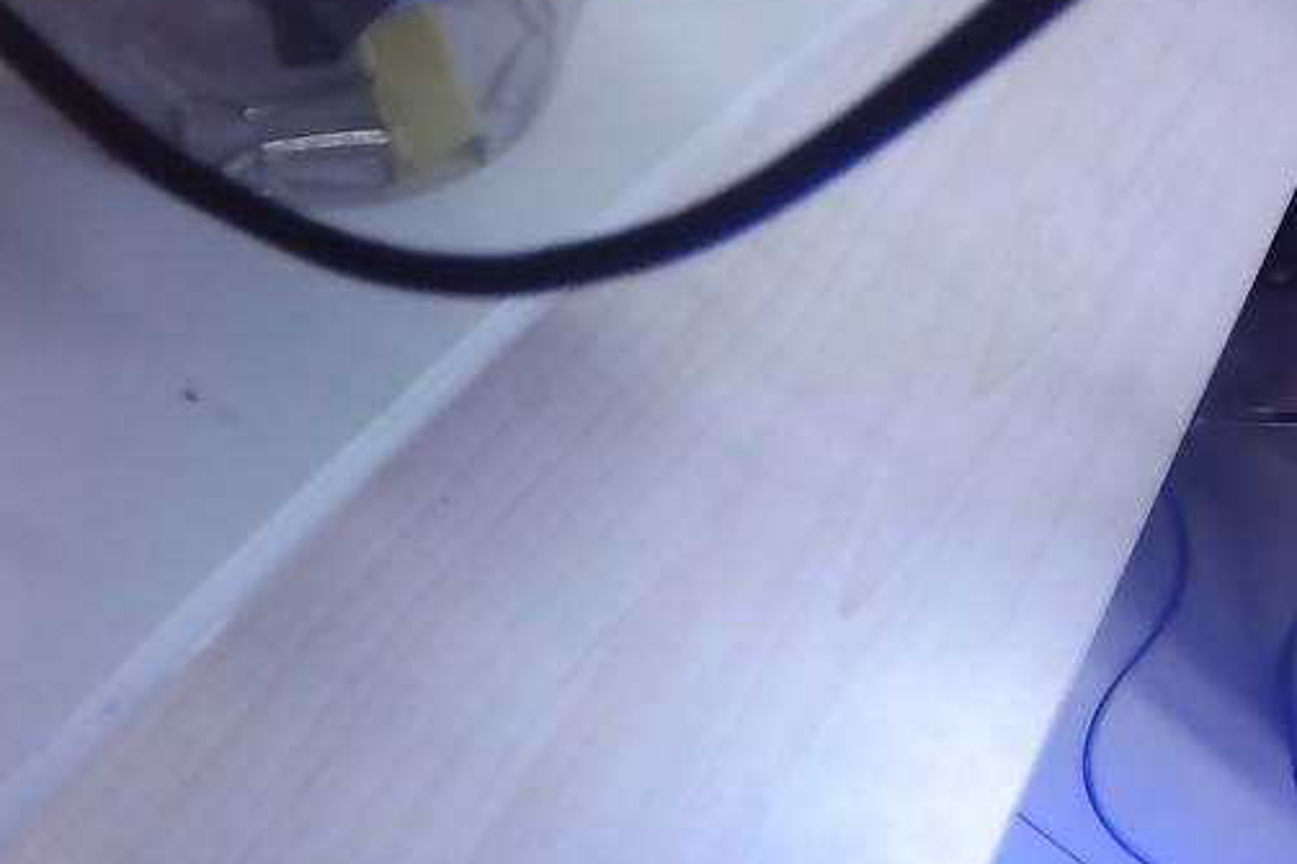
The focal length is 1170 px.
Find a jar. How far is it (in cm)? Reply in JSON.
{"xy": [339, 29], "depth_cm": 18.9}
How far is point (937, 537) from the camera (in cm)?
28.7
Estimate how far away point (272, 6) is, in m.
0.18
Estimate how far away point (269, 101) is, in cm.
19.7
